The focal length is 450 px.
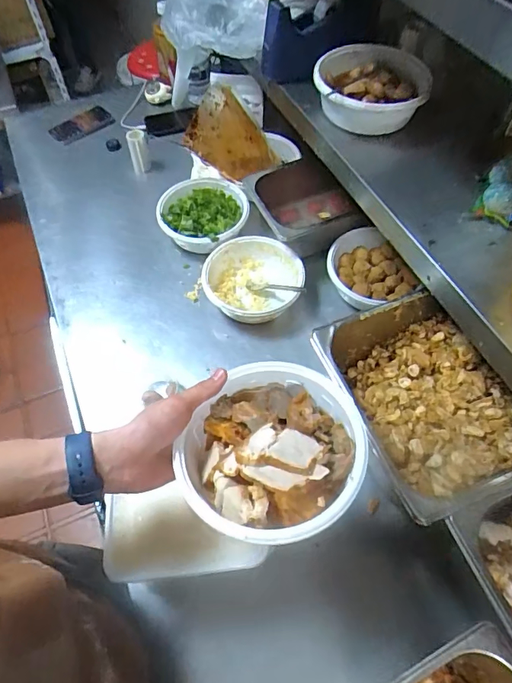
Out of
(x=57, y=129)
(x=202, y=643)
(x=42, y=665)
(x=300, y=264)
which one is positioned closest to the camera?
(x=42, y=665)

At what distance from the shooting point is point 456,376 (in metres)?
0.637

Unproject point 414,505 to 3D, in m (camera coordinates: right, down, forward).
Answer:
(0.167, 0.173, 0.480)

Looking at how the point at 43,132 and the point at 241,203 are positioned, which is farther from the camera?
the point at 43,132

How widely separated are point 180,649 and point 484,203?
0.650 m

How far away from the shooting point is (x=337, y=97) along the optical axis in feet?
2.051

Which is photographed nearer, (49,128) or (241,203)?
(241,203)

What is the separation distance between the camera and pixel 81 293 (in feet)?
2.700

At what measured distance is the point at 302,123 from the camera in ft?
2.434

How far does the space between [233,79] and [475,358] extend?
0.787 meters

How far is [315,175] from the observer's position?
0.865 meters

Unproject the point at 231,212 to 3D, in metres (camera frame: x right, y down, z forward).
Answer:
(-0.049, -0.255, 0.898)

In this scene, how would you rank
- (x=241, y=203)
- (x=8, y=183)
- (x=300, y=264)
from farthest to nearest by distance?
1. (x=8, y=183)
2. (x=241, y=203)
3. (x=300, y=264)

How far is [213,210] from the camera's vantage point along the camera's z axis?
885 mm

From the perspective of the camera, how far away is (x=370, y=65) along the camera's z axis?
682mm

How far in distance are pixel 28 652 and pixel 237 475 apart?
0.186 meters

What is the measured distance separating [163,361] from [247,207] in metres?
0.346

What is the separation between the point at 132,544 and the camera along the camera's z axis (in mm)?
471

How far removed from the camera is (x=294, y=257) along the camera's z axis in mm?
823

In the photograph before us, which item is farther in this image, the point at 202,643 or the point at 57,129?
the point at 57,129

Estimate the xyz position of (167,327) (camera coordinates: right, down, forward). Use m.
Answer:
(-0.155, -0.025, 0.792)

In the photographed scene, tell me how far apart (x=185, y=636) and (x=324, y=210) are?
2.435 ft

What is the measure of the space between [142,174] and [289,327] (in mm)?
548
